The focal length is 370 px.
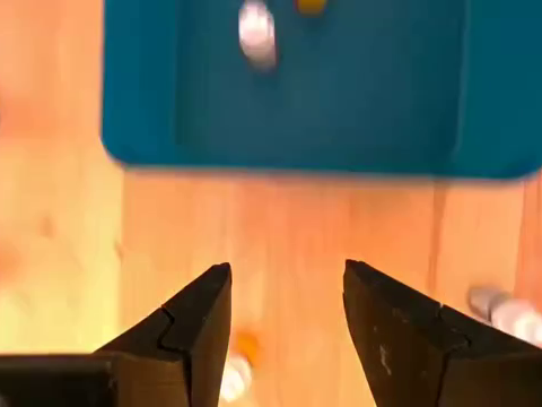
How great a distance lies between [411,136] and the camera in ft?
0.722

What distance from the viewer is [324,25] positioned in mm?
220

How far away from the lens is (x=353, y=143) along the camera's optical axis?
22.2cm

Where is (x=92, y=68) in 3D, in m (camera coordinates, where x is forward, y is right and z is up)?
(0.232, -0.117, 0.088)

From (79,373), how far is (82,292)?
0.776 ft

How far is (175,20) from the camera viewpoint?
0.729 ft

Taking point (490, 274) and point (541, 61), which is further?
point (490, 274)

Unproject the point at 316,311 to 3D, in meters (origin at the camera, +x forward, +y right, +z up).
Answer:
(0.229, 0.028, -0.067)

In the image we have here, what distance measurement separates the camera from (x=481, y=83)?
0.198 meters

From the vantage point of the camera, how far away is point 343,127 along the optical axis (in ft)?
0.728

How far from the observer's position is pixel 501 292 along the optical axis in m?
0.221

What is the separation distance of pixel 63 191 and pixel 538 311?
0.304 metres

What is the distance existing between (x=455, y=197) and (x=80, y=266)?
24.2cm

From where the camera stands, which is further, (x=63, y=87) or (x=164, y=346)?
(x=63, y=87)

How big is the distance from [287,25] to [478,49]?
10.6cm

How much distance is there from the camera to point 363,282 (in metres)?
0.091

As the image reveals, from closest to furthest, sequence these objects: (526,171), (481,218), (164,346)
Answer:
(164,346) → (526,171) → (481,218)
